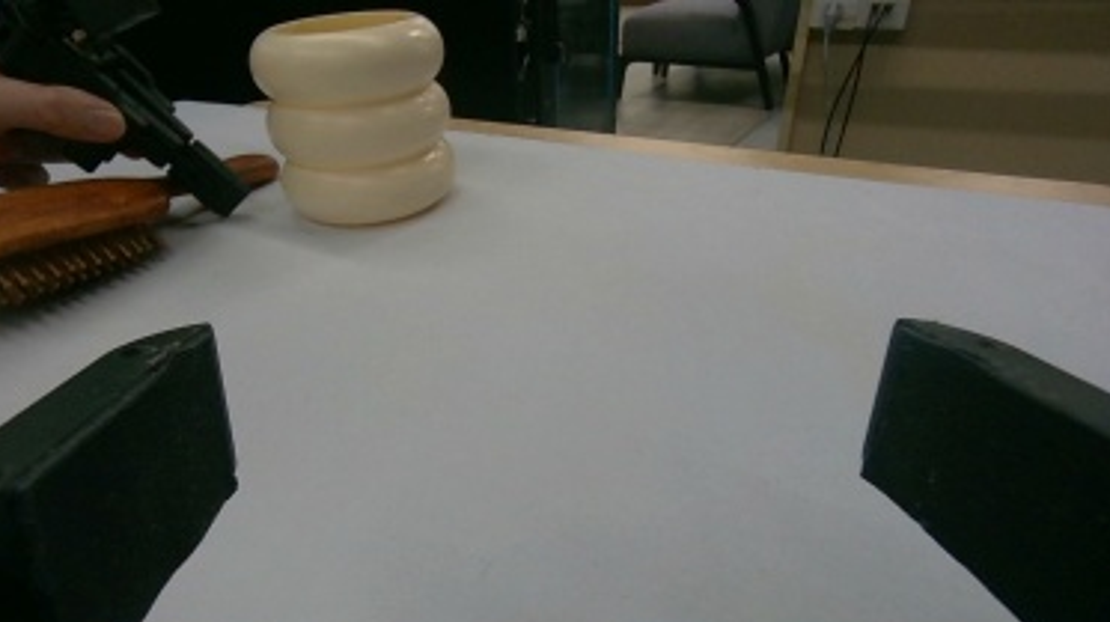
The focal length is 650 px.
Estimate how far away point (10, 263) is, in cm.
28.8
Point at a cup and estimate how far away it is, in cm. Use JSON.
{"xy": [352, 114], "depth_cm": 32.9}
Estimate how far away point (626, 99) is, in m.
3.435
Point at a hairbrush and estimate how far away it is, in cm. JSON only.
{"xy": [13, 242], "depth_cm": 28.0}
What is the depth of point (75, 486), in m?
0.062
